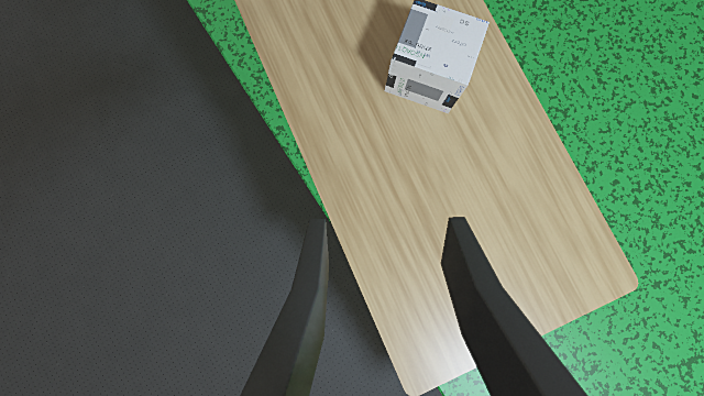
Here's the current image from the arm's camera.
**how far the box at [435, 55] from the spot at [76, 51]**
around 138.8 centimetres

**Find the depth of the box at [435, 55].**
around 32.4 centimetres

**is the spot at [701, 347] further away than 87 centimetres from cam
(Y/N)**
N

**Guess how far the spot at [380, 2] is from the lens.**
around 40.6 centimetres

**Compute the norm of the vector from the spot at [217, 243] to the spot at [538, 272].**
around 96.4 centimetres

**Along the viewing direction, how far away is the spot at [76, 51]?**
around 120.1 centimetres

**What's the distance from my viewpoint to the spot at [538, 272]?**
around 35.9 centimetres

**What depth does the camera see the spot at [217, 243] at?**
around 110.3 centimetres

